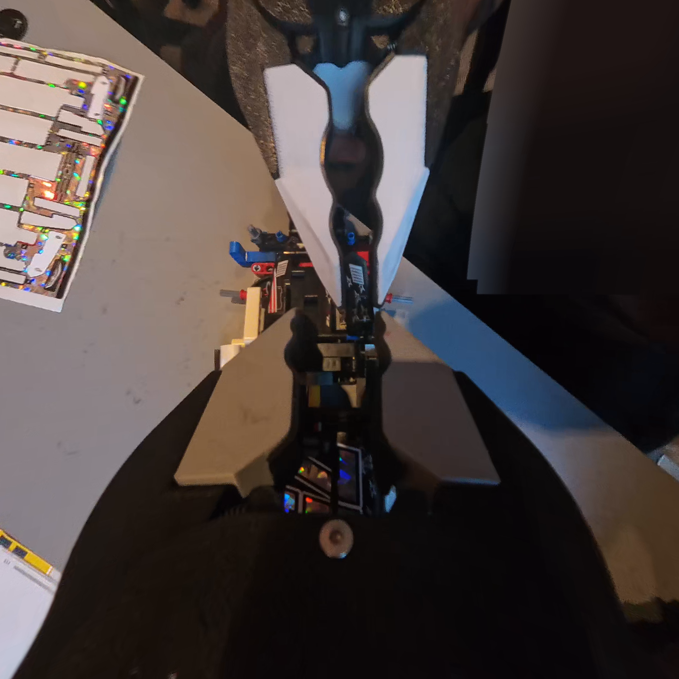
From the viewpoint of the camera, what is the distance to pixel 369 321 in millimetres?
148

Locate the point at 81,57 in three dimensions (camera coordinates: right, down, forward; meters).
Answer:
(-0.209, -0.229, 0.231)

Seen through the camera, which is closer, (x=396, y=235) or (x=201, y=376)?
(x=396, y=235)

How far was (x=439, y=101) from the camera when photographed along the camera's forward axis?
11.8cm

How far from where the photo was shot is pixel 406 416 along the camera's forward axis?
0.078 meters

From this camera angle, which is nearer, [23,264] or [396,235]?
[396,235]

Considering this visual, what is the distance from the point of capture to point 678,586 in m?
0.191

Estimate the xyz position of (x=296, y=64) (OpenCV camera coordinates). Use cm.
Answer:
(-1.7, -11.1, 11.5)

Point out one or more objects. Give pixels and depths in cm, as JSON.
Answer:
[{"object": "lego model", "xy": [279, 290], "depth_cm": 16.7}, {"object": "holographic sticker sheet", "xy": [47, 165], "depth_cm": 22.0}, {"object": "grey table", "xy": [154, 349], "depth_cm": 21.0}, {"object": "starred sticker", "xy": [356, 290], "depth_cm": 14.3}]

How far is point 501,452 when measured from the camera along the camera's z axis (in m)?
0.068

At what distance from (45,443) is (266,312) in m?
0.190

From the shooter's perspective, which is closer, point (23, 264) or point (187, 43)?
point (23, 264)

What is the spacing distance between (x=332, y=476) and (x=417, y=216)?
0.999ft

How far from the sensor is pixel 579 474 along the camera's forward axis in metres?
0.200

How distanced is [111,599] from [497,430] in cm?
8.3

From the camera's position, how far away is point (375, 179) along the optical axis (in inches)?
5.05

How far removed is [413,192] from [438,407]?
96mm

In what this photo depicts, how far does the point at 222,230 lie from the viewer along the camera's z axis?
22.0 cm
